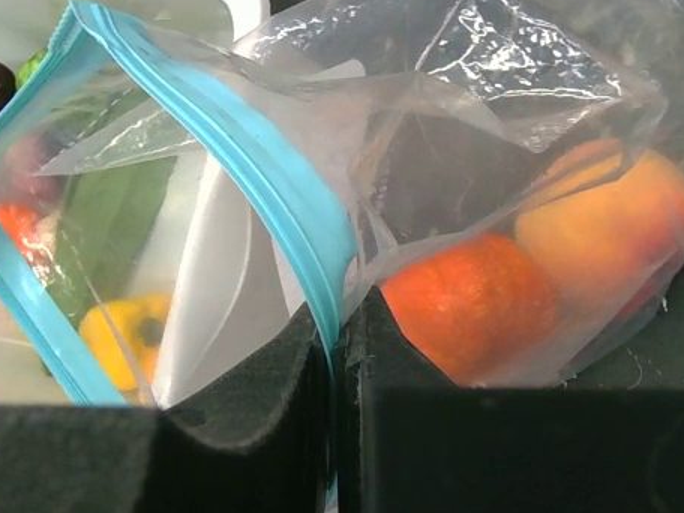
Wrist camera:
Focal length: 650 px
### which one closer to camera, the spot at pixel x=221, y=512 or the spot at pixel x=300, y=426?
spot at pixel x=221, y=512

### What distance separates the spot at pixel x=612, y=368 from the camera? (Unit: centimeters) Just the number.
34.1

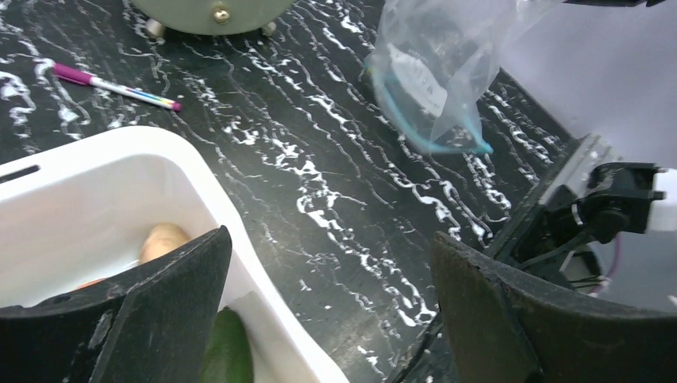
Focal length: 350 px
### which one closer to camera, the spot at pixel x=560, y=27 or the spot at pixel x=35, y=167?
spot at pixel x=35, y=167

### What distance separates the spot at pixel x=647, y=281 from the camera? (Unit: centimeters) Just the number.
55.5

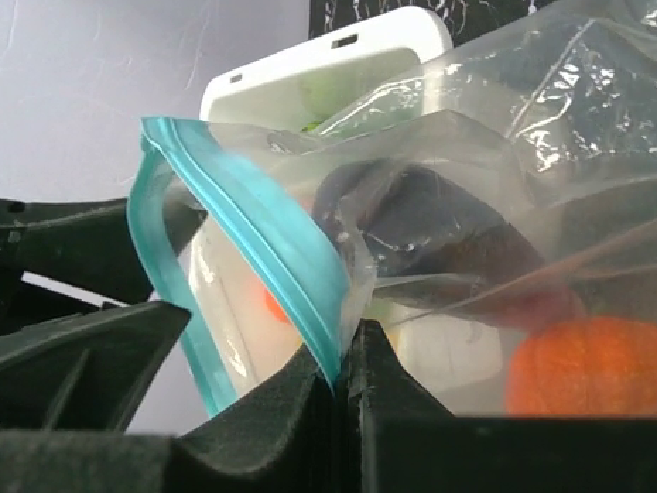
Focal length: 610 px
### which one closer to camera, the spot at pixel x=310, y=293 or the spot at pixel x=75, y=4?
spot at pixel x=310, y=293

### What distance separates the spot at pixel x=62, y=332 from the camera? (Unit: centimeters) Just the number.
20.3

